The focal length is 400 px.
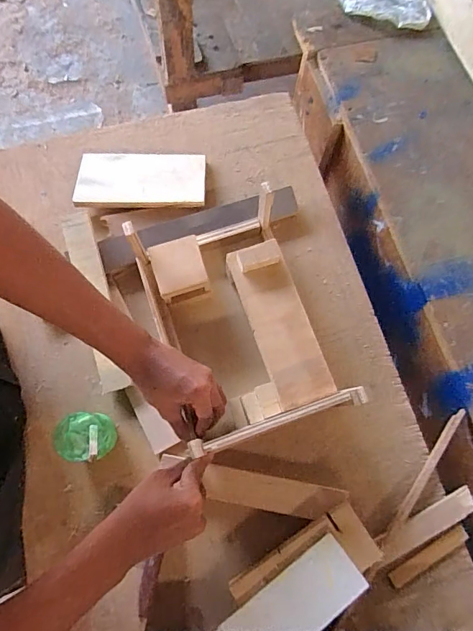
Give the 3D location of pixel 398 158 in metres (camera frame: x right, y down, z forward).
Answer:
(0.257, -0.249, 0.642)

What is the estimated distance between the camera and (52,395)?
54.5 centimetres

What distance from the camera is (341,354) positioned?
1.852ft

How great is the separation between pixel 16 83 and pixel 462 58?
1.699 metres

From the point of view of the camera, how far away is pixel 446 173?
615 mm

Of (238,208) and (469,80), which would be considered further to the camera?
(469,80)

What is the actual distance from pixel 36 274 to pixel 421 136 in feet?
2.009

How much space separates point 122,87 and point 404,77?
53.09 inches

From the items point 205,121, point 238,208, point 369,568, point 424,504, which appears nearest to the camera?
point 369,568

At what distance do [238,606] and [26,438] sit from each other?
32.8cm

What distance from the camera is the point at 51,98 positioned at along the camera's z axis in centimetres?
164.2

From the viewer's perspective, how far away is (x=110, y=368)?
532mm

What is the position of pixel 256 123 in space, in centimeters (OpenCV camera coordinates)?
(3.4, -32.1, 67.7)

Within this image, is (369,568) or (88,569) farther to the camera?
(369,568)

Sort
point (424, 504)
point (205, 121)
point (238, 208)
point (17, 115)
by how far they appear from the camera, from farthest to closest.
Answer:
1. point (17, 115)
2. point (205, 121)
3. point (238, 208)
4. point (424, 504)

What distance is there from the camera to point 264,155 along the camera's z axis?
2.156ft

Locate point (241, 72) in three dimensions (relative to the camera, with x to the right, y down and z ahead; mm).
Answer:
(16, -811, 1348)

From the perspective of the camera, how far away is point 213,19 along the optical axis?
1.433 meters

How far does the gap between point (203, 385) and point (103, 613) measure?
27.2 cm

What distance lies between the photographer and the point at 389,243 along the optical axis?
0.633 meters

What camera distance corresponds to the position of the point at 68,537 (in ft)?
1.631

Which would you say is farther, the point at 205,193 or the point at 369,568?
the point at 205,193

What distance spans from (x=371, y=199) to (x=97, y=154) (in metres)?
0.446
